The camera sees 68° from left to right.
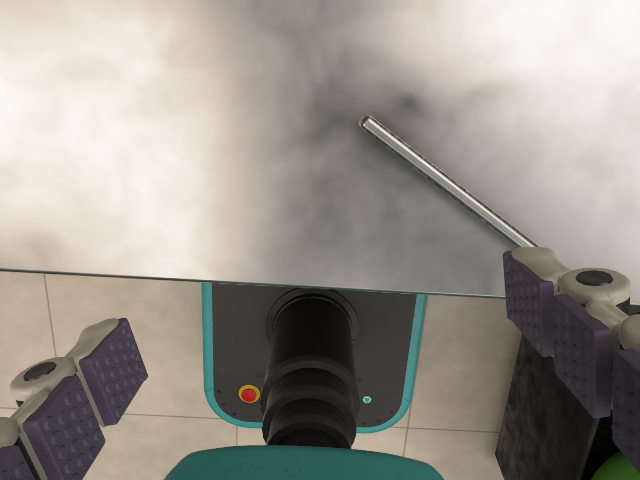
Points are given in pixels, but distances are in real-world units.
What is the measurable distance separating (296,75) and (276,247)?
0.102 metres

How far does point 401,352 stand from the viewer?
102.0 cm

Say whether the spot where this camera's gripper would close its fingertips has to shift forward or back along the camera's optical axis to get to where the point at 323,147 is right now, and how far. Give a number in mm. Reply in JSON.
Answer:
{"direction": "forward", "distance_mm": 124}

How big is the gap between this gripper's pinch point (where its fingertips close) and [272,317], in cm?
85.5

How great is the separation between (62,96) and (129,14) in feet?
0.196

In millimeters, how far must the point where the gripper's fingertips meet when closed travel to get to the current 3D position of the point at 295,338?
686

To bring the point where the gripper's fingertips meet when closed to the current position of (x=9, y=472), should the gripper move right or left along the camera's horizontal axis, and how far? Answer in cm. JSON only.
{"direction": "left", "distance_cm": 6.1}

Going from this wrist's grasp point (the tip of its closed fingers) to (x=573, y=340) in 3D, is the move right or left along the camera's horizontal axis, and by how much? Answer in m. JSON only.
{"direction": "right", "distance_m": 0.057}

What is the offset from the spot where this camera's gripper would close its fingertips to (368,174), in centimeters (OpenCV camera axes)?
(3.0, -6.2, 12.9)

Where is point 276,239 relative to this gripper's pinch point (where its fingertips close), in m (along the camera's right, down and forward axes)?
(-0.026, -0.024, 0.143)

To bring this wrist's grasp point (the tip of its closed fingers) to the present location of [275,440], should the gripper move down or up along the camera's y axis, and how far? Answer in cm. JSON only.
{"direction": "down", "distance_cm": 25.3}

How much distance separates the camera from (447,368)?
4.309 ft

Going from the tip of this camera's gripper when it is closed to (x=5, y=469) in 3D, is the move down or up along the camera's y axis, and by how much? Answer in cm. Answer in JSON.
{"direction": "down", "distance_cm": 2.1}

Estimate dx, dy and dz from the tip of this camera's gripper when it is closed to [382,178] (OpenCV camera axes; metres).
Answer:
(0.038, -0.060, 0.130)

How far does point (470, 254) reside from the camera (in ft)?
0.964

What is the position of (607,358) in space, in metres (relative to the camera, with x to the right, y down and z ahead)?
(0.059, 0.024, 0.097)

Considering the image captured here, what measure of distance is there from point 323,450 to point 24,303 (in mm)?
1067

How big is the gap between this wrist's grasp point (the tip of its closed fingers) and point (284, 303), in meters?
0.837

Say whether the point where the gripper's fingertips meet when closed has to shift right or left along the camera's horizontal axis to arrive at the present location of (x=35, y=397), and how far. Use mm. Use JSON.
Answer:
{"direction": "left", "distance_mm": 67}

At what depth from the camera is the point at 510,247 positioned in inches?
11.50
